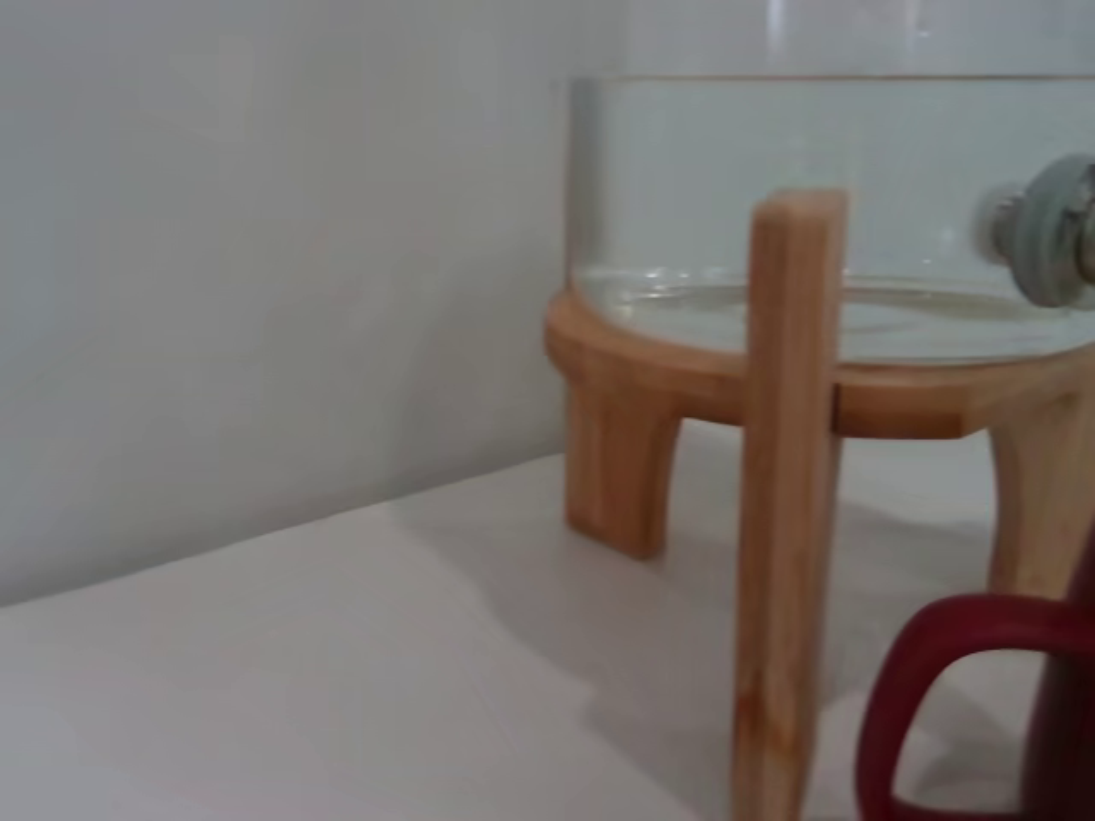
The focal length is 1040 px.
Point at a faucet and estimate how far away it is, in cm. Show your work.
Location: (1047, 231)
Edge pixels: (1042, 170), (1042, 307)
Span in pixels = 307 − 170 = 137 px
Physical span ≈ 3.0 cm
Depth = focal length × physical span / span in pixels = 1040 × 3.0 / 137 = 22.8 cm
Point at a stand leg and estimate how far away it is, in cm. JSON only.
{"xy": [787, 496], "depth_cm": 21.1}
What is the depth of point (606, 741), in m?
0.276
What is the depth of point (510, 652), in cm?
31.8
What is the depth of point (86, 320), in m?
0.347
